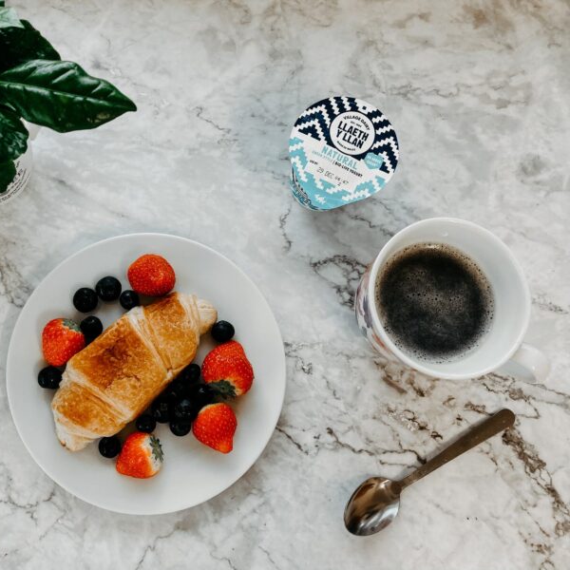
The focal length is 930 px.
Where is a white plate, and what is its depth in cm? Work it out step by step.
Position in the image: (184, 452)
Edges: (110, 509), (188, 239)
Span in the image = sqrt((188 - 110)^2 + (509 - 239)^2) = 281 px
Actual span: about 18.4 cm
Depth = focal length * actual span / span in the image = 930 * 18.4 / 281 = 60.9 cm
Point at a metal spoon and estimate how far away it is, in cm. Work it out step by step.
Position in the image: (389, 492)
Edges: (347, 524), (510, 410)
Span in the image = sqrt((510 - 347)^2 + (524 - 410)^2) = 199 px
Actual span: about 13.2 cm
Depth = focal length * actual span / span in the image = 930 * 13.2 / 199 = 61.7 cm
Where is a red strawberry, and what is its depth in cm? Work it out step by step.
Position in the image: (228, 370)
Edges: (219, 345), (237, 395)
Span in the image = sqrt((237 - 219)^2 + (395 - 345)^2) = 53 px
Actual span: about 3.4 cm
Depth = focal length * actual span / span in the image = 930 * 3.4 / 53 = 59.7 cm
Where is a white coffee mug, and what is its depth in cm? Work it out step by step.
Position in the image: (503, 303)
Edges: (379, 254), (548, 360)
Span in the image = sqrt((548 - 379)^2 + (360 - 254)^2) = 199 px
Actual span: about 12.4 cm
Depth = focal length * actual span / span in the image = 930 * 12.4 / 199 = 57.9 cm
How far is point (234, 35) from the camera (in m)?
0.67
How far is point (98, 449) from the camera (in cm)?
61.0
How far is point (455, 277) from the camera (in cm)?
59.7
